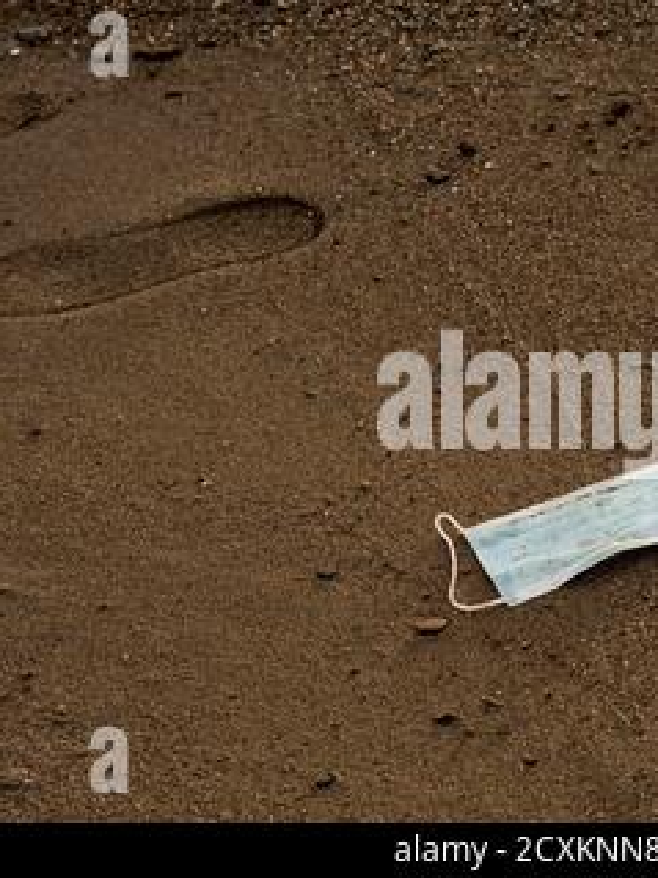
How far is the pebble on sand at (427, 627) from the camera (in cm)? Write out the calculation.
Opposite edges: (410, 625), (449, 623)
Actual size ≈ 6.1 cm
Size in the image = √((449 − 410)² + (625 − 623)²) = 39 px
Focal length ≈ 1720 px
Depth = focal length × actual size ÷ size in the image = 1720 × 6.1 ÷ 39 = 269.0 cm
